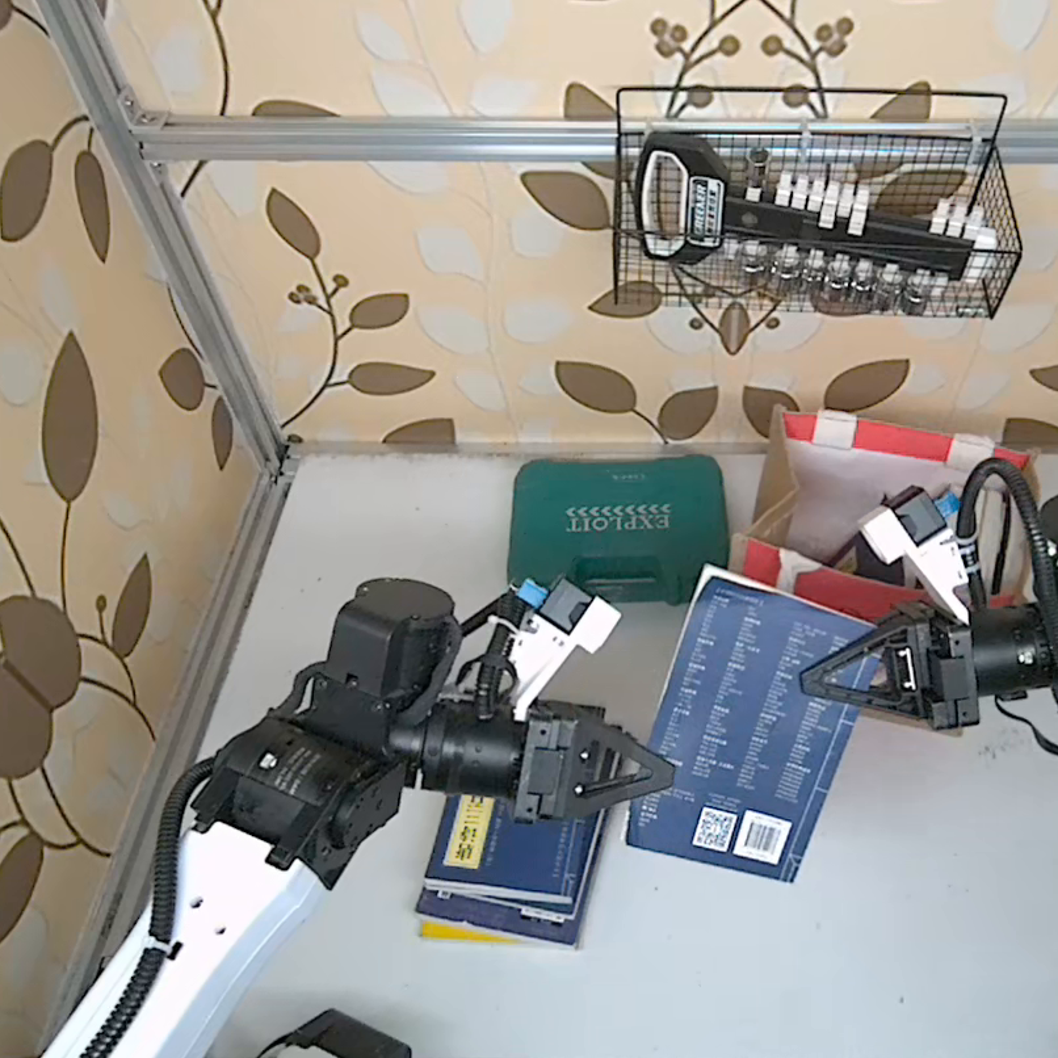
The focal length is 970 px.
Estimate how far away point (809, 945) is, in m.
0.840
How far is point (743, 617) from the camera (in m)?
0.621
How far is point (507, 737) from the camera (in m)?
0.574
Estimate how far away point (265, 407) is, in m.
1.208
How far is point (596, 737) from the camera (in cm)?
58.7
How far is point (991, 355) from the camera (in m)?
1.146
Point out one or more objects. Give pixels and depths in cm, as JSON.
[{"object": "black socket wrench set", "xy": [704, 206], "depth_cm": 86.7}, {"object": "bottom yellow book", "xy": [452, 931], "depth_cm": 84.0}]
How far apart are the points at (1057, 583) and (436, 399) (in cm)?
83.0
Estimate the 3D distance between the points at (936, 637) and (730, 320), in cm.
60.7
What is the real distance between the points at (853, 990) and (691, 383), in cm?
68.5
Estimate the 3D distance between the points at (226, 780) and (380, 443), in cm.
81.6
